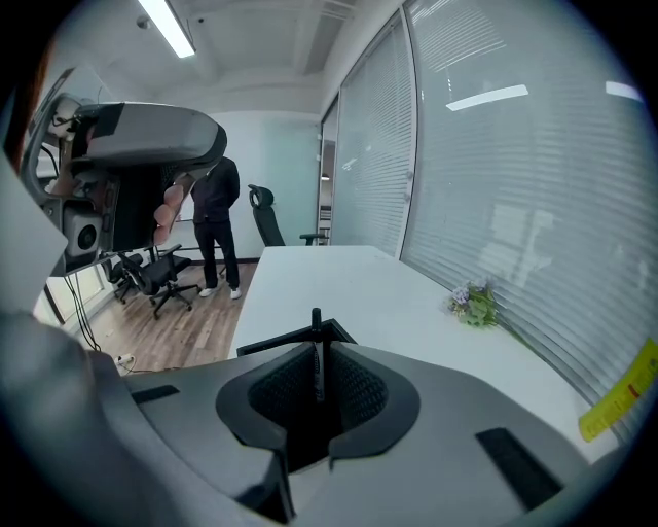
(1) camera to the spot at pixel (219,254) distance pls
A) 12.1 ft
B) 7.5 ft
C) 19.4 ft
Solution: B
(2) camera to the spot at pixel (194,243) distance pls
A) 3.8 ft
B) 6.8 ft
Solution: B
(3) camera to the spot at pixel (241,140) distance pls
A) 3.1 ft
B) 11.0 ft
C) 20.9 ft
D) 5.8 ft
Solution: D
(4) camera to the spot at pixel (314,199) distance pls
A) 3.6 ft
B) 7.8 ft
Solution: B
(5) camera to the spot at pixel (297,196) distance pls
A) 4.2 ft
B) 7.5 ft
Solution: B
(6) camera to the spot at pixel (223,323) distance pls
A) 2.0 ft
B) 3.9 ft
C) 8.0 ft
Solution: B
